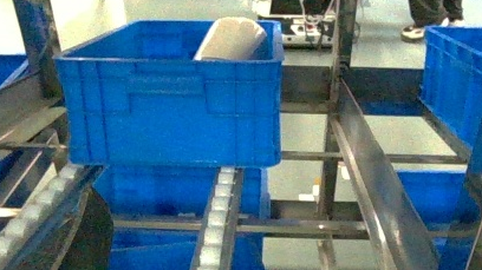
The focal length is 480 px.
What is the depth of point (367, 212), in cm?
66.2
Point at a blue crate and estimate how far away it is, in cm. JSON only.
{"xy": [147, 104], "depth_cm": 65.8}
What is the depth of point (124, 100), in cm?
65.6
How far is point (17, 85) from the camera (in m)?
0.937
